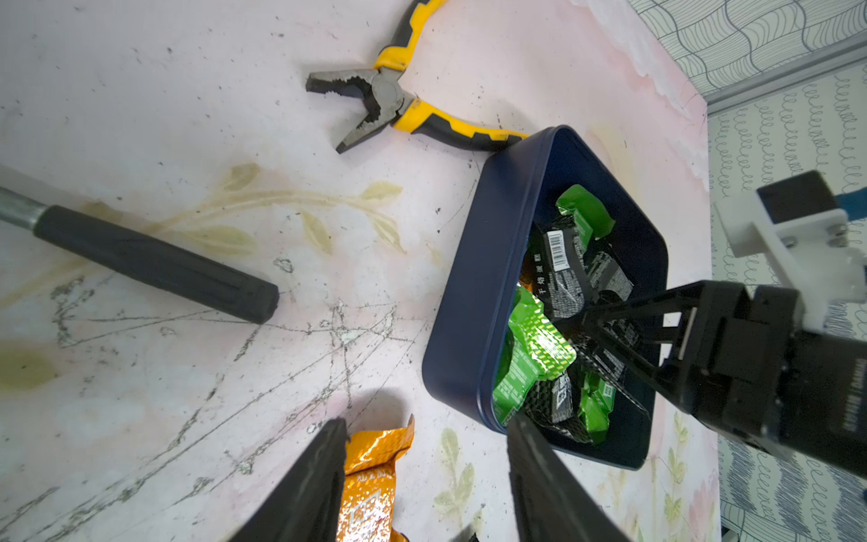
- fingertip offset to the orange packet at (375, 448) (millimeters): 27 left, then 61 down, then 37 forward
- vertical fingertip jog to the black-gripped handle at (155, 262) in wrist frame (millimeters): 34 up
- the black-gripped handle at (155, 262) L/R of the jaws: left
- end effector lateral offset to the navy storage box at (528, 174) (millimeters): 63 right
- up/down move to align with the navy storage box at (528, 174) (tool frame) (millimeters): 49 up
